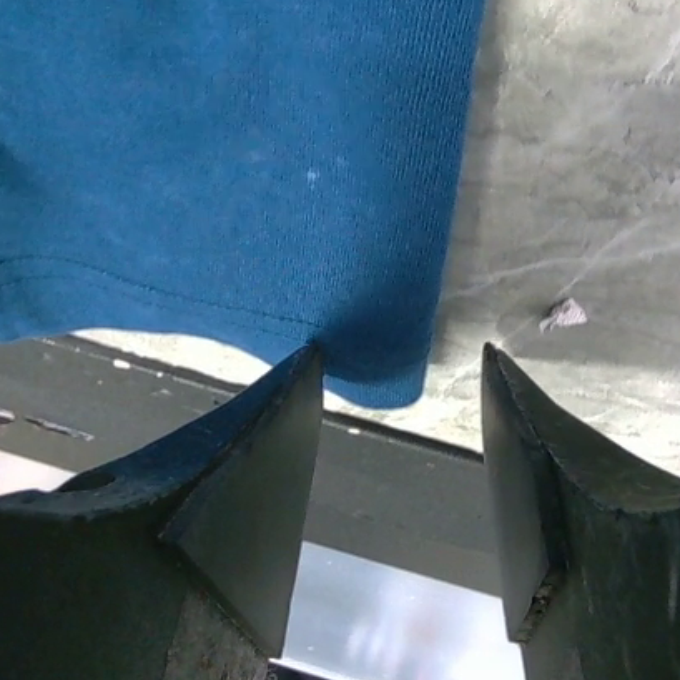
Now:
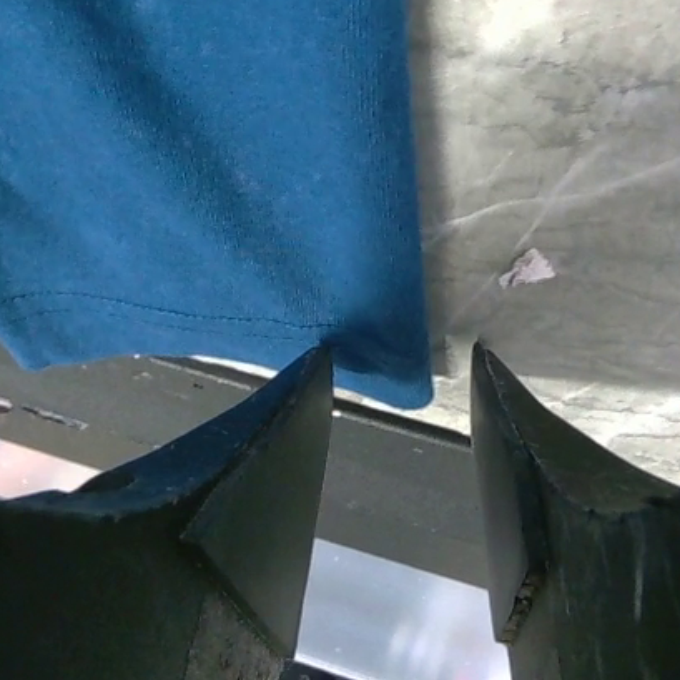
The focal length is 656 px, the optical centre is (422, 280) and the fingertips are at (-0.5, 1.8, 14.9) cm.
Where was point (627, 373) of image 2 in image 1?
[639, 403]
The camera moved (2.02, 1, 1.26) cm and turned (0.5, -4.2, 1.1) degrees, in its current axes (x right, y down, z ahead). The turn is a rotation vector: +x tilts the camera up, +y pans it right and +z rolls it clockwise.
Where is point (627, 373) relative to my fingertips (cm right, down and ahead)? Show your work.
Match in image 1: (639, 403)
Lens distortion: small
With the camera's turn undone = (639, 403) rotated by (-0.5, 4.2, -1.1) degrees = (697, 408)
Disparity in x = 697 - 627 = 70 px
Pixels from centre = 697 - 422 = 275 px
Depth = (focal length * move right - pixels from centre * move ahead) / disparity = (656 * 2.02 - 275 * 1.26) / 70 = (1325.12 - 346.5) / 70 = 978.62 / 70 = 14.0 cm
Right of the camera = (x - centre x) * depth / focal length = (627 - 422) * 14.0 / 656 = 4.4 cm
Down from the camera = (y - centre y) * depth / focal length = (373 - 280) * 14.0 / 656 = 2.0 cm
From the fingertips = (right, down, depth) - fingertips = (4.4, 2.0, 14.0) - (-0.5, 1.8, 14.9) = (4.9, 0.2, -0.9) cm
Between the fingers? maybe
